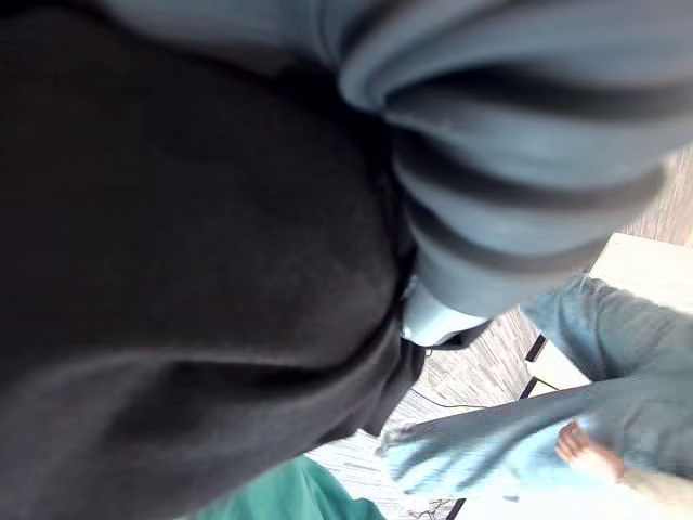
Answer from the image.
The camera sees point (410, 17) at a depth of 4.4 centimetres.
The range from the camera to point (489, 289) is 7.1 centimetres.
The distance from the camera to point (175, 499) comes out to 7.6 centimetres.
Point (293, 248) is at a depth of 7.3 centimetres.
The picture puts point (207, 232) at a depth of 6.6 centimetres.
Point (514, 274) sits 6.5 centimetres from the camera.
